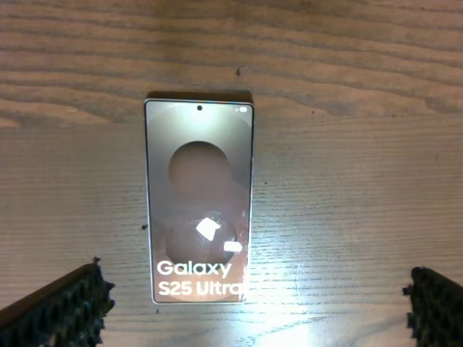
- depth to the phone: 0.222 m.
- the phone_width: 0.077 m.
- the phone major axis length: 0.167 m.
